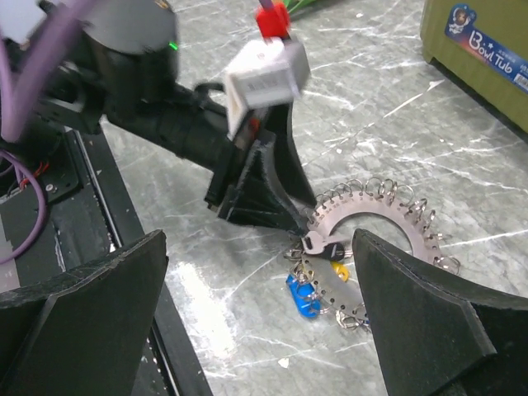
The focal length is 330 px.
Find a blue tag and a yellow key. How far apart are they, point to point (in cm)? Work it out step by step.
Blue tag: at (477, 43), depth ≈ 34.0 cm
Yellow key: at (340, 268), depth ≈ 33.5 cm
Gap across the image ≈ 27.9 cm
Depth gap = 34.0 - 33.5 = 0.5 cm
Distance = √(gap across the image² + depth gap²) = √(27.9² + 0.5²) = 27.9 cm
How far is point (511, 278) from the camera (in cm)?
30.7
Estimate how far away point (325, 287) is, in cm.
32.4
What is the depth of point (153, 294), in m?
0.131
